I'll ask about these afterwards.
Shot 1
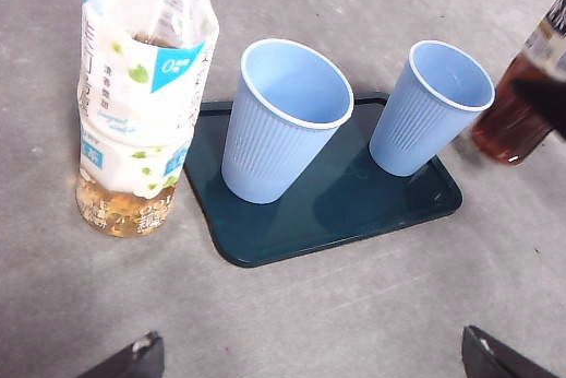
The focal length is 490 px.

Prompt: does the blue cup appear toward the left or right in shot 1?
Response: right

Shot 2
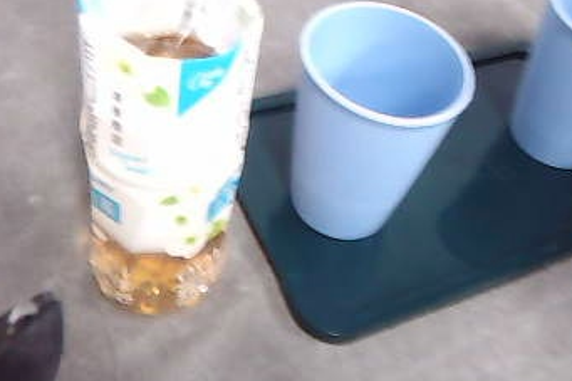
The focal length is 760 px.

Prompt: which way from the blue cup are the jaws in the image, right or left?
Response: left

